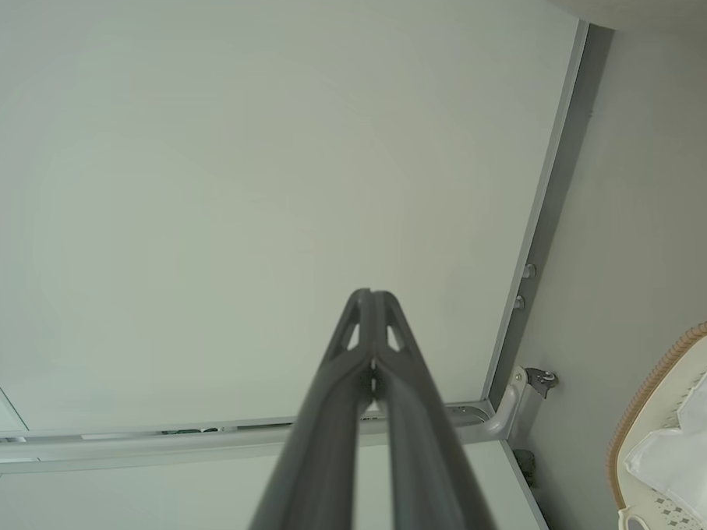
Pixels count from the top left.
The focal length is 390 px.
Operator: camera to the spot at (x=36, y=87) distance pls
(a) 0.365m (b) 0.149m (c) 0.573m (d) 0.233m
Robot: (c) 0.573m
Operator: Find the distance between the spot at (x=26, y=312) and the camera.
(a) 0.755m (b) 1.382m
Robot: (a) 0.755m
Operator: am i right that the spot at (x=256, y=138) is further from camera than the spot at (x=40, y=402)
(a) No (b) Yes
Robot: (a) No
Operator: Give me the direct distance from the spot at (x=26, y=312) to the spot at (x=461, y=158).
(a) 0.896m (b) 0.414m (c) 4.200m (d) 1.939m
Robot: (a) 0.896m
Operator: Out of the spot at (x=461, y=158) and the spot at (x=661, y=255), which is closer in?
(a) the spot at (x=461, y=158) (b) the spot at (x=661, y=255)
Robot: (b) the spot at (x=661, y=255)
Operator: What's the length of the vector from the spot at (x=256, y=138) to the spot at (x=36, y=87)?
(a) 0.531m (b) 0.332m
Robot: (b) 0.332m
